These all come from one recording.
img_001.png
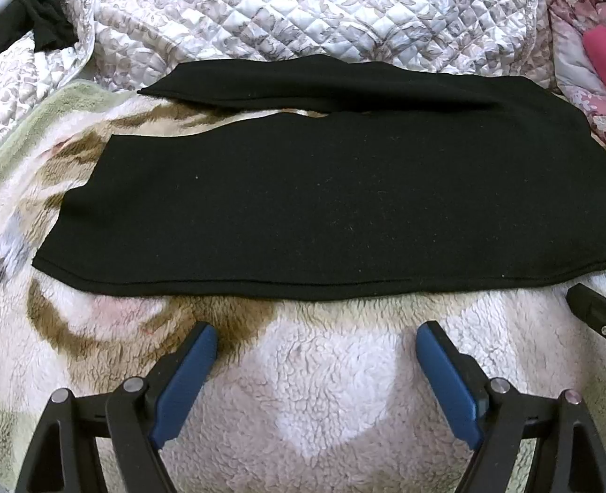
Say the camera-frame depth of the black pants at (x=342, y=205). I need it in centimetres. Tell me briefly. Looks like 15.7cm.
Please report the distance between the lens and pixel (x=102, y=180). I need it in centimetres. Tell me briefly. It's 18.0cm away.
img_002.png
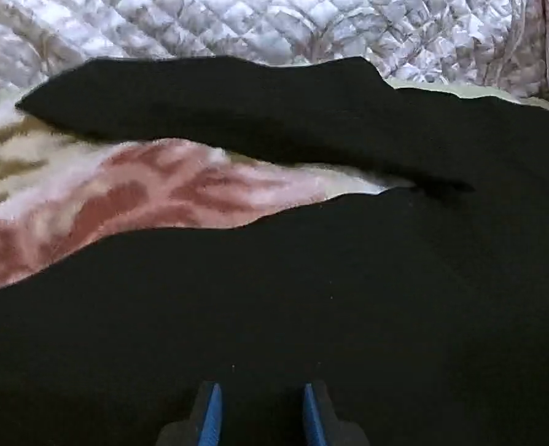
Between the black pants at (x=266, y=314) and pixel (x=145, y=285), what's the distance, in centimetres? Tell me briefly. roughly 5.1cm
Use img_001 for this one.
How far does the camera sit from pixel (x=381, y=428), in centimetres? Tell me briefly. 8.7cm.
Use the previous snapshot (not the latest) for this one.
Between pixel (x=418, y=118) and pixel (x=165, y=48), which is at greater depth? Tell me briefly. Pixel (x=165, y=48) is further away.
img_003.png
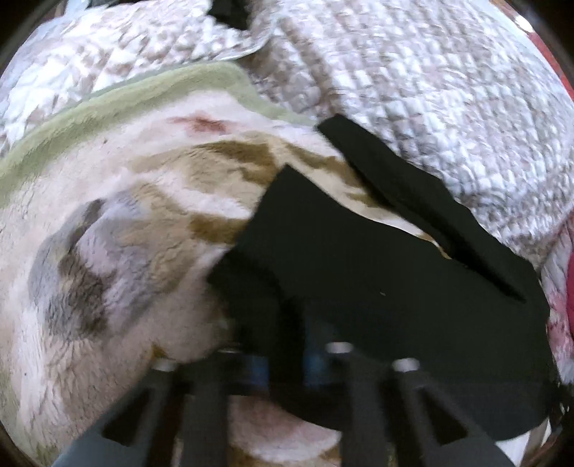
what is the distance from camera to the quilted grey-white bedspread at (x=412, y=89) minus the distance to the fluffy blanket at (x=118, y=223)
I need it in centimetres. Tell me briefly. 15.3cm, approximately.
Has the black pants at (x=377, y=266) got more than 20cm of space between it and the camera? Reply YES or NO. NO
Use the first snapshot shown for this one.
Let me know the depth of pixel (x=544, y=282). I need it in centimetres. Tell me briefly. Estimated at 11.4cm.
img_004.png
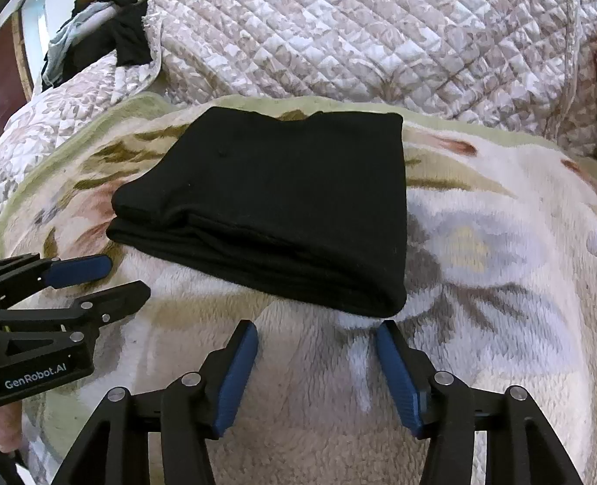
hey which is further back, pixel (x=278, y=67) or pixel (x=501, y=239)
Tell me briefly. Pixel (x=278, y=67) lies farther out.
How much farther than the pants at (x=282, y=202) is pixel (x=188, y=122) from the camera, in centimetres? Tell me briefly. Just about 18.9cm.
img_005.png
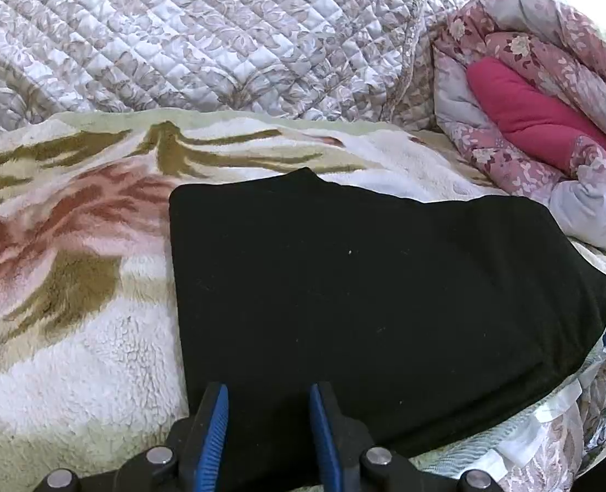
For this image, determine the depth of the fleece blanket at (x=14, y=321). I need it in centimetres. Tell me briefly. Around 12.2cm.
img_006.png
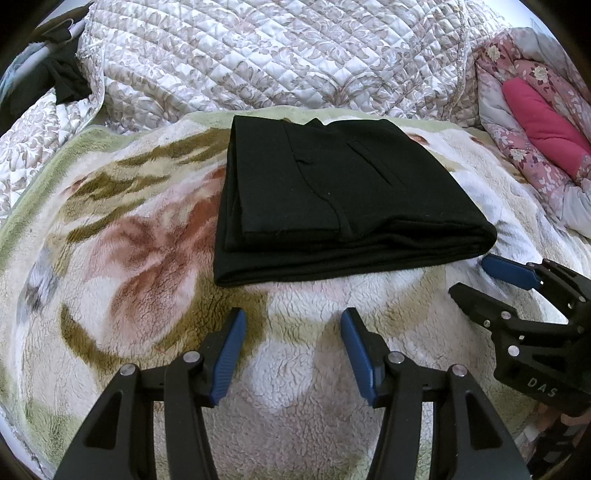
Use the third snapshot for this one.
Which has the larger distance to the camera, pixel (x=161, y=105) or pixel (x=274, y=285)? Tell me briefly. I'd go with pixel (x=161, y=105).
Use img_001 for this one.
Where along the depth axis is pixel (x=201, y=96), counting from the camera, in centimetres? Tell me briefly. I'd estimate 25.6cm.
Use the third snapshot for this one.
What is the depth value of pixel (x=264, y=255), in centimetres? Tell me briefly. 11.7cm from the camera.
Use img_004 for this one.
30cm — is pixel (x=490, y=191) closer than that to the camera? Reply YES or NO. YES
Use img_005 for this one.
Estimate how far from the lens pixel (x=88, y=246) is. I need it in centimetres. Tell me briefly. Somewhere near 17.1cm.
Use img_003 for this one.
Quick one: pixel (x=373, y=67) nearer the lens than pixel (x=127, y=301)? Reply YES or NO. NO
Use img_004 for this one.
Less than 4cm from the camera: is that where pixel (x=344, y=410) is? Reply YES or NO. NO
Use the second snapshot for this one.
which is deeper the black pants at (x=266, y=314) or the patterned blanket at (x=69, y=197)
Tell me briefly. Farther: the patterned blanket
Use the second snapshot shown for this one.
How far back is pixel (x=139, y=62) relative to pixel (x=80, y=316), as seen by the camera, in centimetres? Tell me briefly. Something like 18.1cm.
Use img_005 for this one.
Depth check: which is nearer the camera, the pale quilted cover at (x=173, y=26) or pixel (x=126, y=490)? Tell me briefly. Pixel (x=126, y=490).
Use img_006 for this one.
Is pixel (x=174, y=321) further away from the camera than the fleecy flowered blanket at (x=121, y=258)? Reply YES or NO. NO
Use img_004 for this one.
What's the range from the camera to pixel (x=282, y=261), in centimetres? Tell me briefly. About 12.0cm from the camera.
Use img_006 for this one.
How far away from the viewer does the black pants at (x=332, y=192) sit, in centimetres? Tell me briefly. Maybe 14.2cm.
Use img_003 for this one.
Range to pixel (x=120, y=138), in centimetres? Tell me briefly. I'd say 13.1cm.
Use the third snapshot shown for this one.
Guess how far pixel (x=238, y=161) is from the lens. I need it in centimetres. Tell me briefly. About 13.8cm from the camera.
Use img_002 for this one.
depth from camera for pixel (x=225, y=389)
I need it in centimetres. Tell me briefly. It's roughly 11.7cm from the lens.
